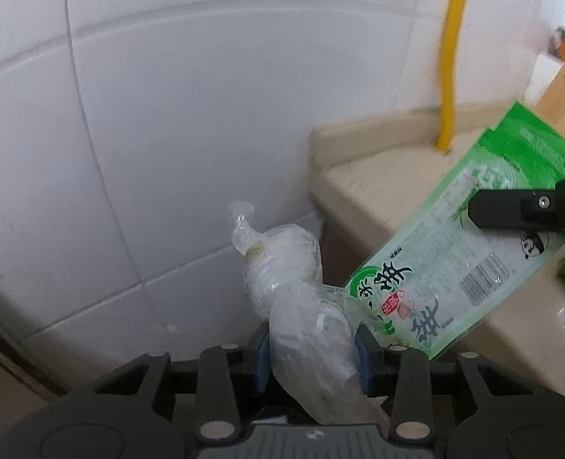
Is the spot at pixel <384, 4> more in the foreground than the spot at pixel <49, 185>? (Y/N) N
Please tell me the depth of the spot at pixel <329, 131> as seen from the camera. 32.4 centimetres or so.
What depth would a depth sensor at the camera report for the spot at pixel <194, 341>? I'd say 41.0 centimetres.
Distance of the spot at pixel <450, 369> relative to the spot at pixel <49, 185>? It comes to 26.3 centimetres.
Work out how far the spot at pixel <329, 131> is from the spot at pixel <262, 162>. Around 7.6 centimetres, point to point.
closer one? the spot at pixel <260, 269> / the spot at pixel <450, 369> Going with the spot at pixel <450, 369>.
